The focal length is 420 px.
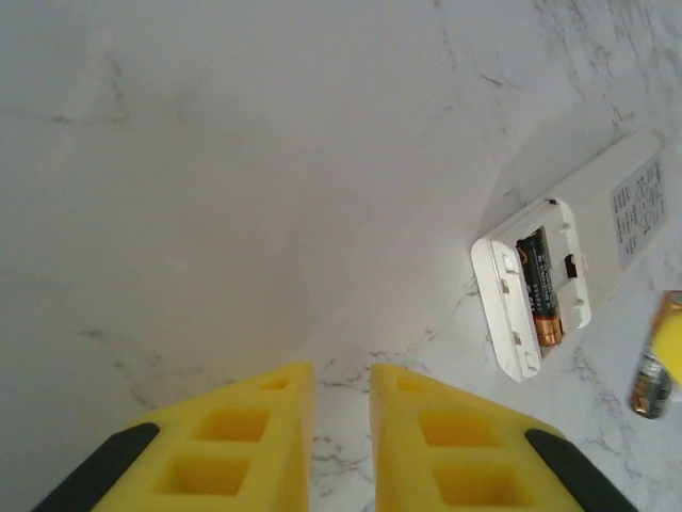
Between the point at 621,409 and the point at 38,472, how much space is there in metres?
0.26

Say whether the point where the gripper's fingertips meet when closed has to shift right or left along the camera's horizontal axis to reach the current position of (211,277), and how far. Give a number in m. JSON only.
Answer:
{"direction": "left", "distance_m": 0.028}

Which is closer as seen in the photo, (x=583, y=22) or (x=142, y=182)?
(x=142, y=182)

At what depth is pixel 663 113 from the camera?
24.9 cm

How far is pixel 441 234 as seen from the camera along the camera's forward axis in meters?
0.13

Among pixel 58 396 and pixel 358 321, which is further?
pixel 358 321

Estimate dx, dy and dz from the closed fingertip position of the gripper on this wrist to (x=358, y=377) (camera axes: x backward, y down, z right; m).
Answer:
(-0.019, 0.004, 0.004)

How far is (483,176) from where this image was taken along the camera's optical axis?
14.5 centimetres

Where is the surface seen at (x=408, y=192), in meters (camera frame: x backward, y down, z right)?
(-0.123, -0.018, 0.020)

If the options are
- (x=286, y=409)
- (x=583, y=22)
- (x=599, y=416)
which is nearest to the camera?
(x=286, y=409)

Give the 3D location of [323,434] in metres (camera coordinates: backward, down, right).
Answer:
(-0.108, 0.047, -0.004)

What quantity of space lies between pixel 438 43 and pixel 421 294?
0.08 metres

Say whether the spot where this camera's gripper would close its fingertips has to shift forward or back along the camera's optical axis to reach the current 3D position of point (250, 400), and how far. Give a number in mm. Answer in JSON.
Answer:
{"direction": "back", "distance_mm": 23}

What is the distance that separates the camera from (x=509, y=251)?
133 millimetres

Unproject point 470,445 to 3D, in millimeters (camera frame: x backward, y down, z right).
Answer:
(-70, 32, 22)

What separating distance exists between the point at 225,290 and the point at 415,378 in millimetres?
44

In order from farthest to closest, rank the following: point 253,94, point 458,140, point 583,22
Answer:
point 583,22 > point 458,140 > point 253,94

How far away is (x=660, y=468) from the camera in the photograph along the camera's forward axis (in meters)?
0.27

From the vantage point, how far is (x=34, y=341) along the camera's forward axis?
0.07 metres

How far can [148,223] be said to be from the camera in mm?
81

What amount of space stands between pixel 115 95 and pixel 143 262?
0.104 feet

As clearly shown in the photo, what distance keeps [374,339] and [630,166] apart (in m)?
0.14

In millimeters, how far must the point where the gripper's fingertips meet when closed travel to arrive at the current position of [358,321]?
22

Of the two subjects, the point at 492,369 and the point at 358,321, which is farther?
the point at 492,369

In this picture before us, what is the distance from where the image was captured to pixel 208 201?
0.289 feet

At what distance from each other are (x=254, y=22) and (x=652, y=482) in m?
0.33

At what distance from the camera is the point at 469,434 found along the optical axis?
7.0 centimetres
